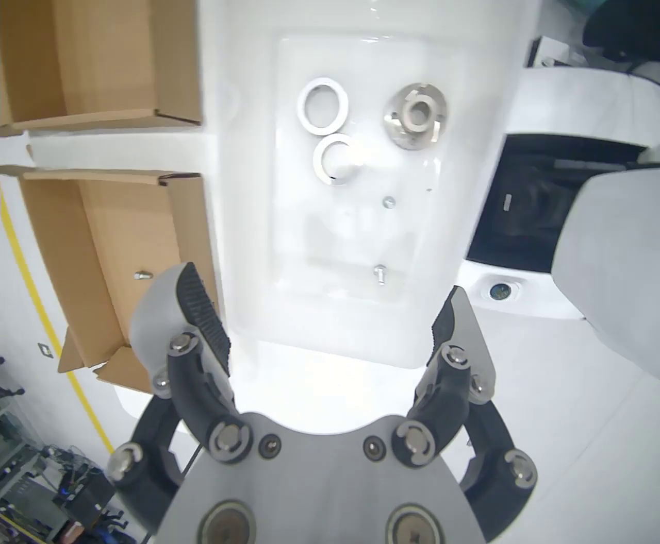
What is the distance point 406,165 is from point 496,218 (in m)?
0.55

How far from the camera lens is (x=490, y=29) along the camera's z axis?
0.19 meters

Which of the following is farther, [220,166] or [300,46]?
[220,166]

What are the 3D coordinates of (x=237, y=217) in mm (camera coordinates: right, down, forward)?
(-105, -72, 305)

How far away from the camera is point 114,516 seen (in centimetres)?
285.5

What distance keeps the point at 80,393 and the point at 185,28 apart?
8.514 feet

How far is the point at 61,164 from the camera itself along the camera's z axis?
1.039 ft

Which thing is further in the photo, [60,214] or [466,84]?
[60,214]

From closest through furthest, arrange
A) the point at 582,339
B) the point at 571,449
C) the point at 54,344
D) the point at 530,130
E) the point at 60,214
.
the point at 60,214 → the point at 530,130 → the point at 582,339 → the point at 571,449 → the point at 54,344

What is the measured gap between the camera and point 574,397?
1.11 m

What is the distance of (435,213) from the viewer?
26.3 cm

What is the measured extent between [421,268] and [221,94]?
291 millimetres

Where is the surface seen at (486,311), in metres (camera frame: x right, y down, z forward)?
(0.691, 0.153, 1.015)

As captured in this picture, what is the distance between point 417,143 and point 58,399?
9.924 ft

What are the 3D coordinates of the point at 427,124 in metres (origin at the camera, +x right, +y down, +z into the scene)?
(0.094, -0.135, 0.214)

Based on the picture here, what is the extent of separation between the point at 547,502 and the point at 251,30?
2751 mm

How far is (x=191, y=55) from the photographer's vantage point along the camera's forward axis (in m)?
0.23

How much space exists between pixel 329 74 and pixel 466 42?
0.409 ft

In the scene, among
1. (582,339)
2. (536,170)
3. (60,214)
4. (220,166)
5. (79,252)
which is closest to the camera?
(220,166)

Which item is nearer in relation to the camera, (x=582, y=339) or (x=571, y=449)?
(x=582, y=339)

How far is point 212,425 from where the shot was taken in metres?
0.06

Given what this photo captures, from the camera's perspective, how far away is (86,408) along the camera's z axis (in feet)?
6.06

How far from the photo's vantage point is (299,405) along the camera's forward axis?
16.63 inches
